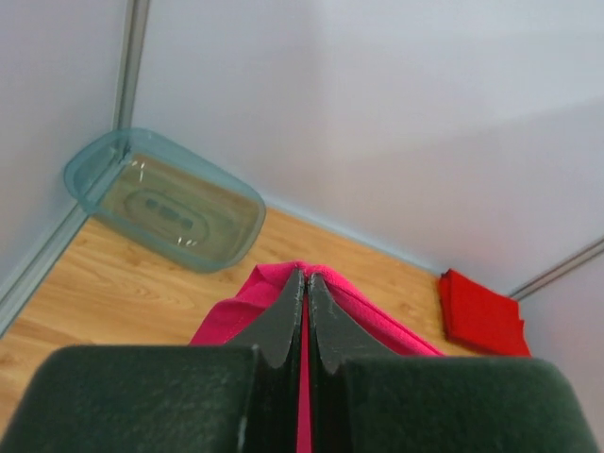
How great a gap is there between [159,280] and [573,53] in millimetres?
851

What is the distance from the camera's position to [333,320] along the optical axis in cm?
9.5

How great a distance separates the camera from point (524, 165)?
32.17 inches

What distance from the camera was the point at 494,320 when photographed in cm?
98.9

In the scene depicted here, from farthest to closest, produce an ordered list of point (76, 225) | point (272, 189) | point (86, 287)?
1. point (272, 189)
2. point (76, 225)
3. point (86, 287)

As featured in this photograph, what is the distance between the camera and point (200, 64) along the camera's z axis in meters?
0.72

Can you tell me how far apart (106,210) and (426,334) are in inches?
30.44

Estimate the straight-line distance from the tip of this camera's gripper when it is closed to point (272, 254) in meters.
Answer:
0.70

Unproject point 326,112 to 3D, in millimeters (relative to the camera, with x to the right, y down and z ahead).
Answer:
(37, -243, 767)

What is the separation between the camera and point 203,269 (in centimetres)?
73.7

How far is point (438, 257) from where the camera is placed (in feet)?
3.46

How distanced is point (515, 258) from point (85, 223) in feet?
3.50

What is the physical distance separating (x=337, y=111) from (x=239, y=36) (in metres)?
0.24

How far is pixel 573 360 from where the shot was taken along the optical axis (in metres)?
0.93

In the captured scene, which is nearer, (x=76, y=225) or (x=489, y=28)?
(x=489, y=28)

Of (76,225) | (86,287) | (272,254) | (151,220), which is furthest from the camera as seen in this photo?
(272,254)

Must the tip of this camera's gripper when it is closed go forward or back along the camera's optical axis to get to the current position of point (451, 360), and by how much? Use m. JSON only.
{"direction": "back", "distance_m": 0.116}

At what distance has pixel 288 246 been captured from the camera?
0.88m

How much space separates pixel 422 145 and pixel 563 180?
346 mm

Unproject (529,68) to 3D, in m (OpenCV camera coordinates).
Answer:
(0.407, -0.295, 0.668)

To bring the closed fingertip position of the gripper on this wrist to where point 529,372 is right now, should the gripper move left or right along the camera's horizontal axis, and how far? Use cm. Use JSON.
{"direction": "right", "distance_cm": 2.1}

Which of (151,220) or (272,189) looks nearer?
(151,220)

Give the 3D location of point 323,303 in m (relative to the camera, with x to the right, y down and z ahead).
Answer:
(0.004, 0.022, 0.107)

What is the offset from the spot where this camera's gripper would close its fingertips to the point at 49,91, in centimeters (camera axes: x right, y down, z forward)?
(-35.9, -21.2, 35.7)

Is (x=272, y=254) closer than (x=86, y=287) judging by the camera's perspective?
No

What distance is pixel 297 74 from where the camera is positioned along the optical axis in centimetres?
71.4

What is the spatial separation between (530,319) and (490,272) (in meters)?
0.18
